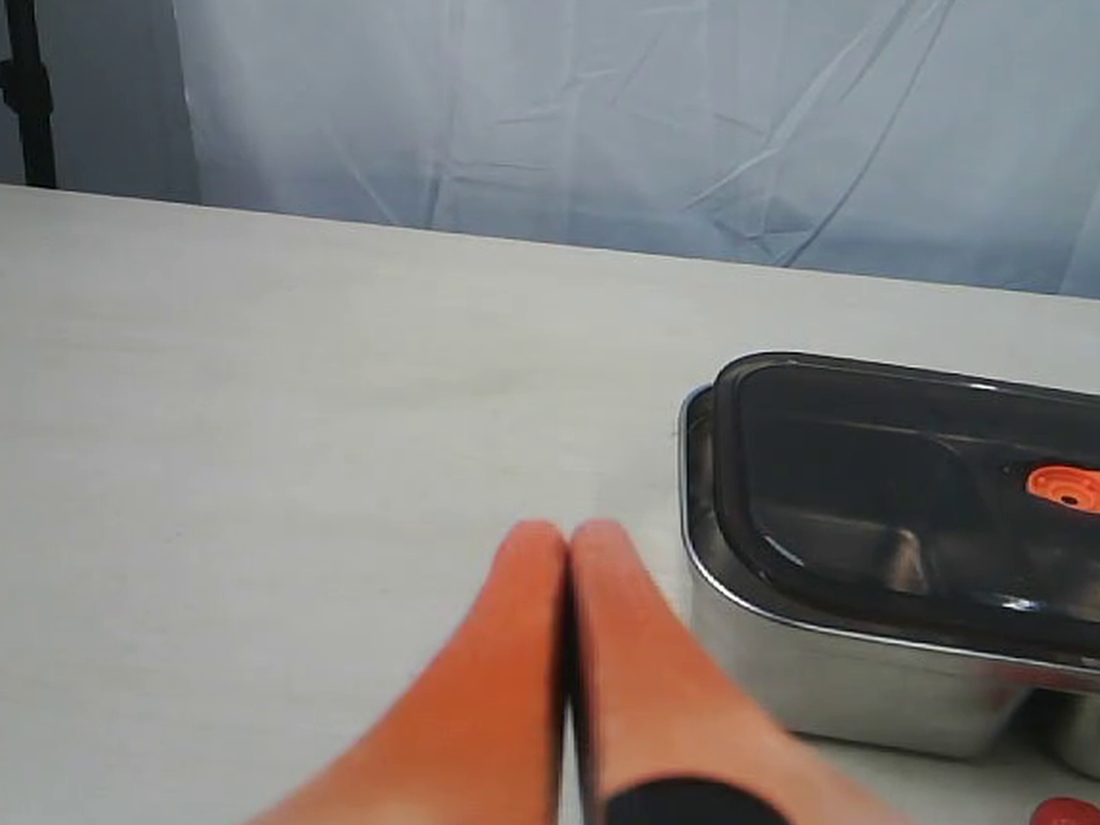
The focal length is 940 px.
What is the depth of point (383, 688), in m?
0.334
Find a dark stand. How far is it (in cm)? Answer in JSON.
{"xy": [18, 60], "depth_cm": 69.9}
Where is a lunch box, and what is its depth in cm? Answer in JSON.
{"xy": [844, 663], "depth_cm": 30.2}
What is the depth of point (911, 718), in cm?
31.6
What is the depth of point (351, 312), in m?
0.570
